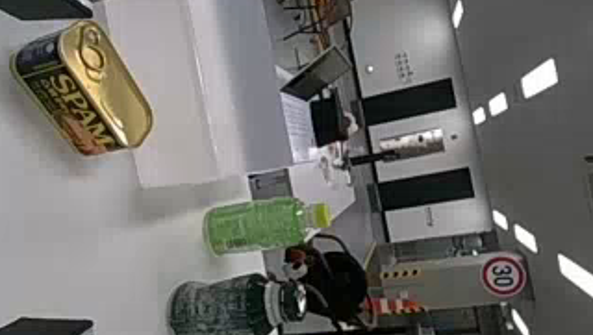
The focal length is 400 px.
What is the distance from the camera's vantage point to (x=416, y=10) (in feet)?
24.077

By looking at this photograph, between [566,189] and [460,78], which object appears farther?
[460,78]

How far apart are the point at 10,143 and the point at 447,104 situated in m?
7.834

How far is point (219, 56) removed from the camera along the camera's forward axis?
61.9 centimetres

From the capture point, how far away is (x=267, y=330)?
39.3 centimetres

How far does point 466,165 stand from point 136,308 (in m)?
7.910

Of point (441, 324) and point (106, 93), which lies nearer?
point (106, 93)

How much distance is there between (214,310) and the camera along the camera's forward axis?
39.2 cm

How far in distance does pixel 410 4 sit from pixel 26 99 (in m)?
7.970

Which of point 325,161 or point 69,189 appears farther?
point 325,161

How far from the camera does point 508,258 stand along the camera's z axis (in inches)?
171.49

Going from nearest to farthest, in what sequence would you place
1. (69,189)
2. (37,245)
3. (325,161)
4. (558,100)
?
(37,245) → (69,189) → (325,161) → (558,100)

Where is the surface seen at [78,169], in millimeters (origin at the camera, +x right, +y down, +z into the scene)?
(-181, 1, 330)

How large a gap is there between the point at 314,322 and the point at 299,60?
2.911m

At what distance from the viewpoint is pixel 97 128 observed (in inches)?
12.22

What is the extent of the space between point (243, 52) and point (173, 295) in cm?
38.4

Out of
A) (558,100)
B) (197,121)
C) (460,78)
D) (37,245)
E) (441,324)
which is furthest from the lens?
(441,324)

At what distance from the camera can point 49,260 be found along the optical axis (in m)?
0.288

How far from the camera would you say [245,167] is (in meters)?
0.630

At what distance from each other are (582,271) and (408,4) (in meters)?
5.158

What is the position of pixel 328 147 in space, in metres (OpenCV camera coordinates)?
(0.149, -0.095, 1.870)

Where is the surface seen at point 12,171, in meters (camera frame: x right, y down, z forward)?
(-0.197, 0.003, 0.274)

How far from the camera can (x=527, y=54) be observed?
16.001ft
